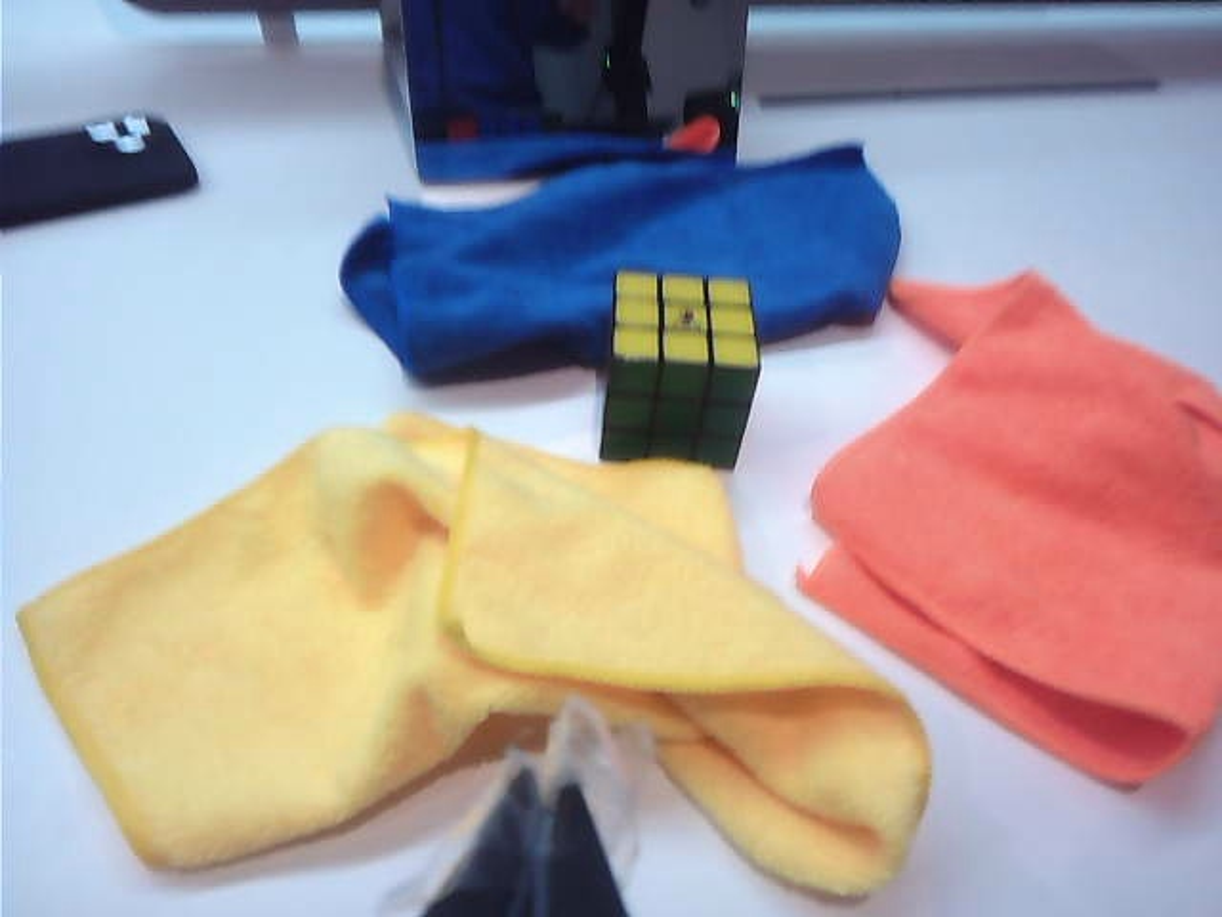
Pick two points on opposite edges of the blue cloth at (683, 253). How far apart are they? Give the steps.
Physical span ≈ 29.5 cm
Edge pixels: (350, 297), (897, 225)
Span in pixels = √((897 - 350)² + (297 - 225)²) = 552 px
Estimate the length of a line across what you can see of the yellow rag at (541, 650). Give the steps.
Physical span ≈ 25.3 cm
Edge pixels: (23, 630), (860, 663)
Span in pixels = √((860 - 23)² + (663 - 630)²) = 838 px
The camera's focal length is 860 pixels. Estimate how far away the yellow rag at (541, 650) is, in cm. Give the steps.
Depth = focal length · physical span / span in pixels = 860 · 25.3 / 838 = 26.0 cm
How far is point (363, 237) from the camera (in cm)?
41.3
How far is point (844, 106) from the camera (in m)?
0.63
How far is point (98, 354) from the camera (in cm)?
37.1
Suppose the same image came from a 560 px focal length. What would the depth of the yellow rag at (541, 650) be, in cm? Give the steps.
Depth = focal length · physical span / span in pixels = 560 · 25.3 / 838 = 16.9 cm
